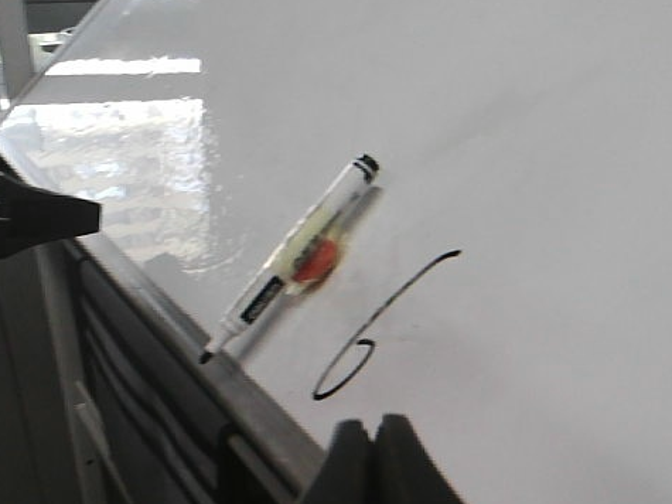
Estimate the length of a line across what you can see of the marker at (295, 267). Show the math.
Physical span ≈ 2.6 cm
Edge pixels: (275, 251), (313, 282)
Span in pixels = √((313 − 275)² + (282 − 251)²) = 49 px
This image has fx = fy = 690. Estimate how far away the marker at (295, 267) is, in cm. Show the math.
Depth = focal length × physical span / span in pixels = 690 × 2.6 / 49 = 36.6 cm
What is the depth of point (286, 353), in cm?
36.0
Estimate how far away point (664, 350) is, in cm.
25.1
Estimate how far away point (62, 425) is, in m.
1.16
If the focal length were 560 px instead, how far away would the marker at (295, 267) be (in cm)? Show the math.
Depth = focal length × physical span / span in pixels = 560 × 2.6 / 49 = 29.7 cm
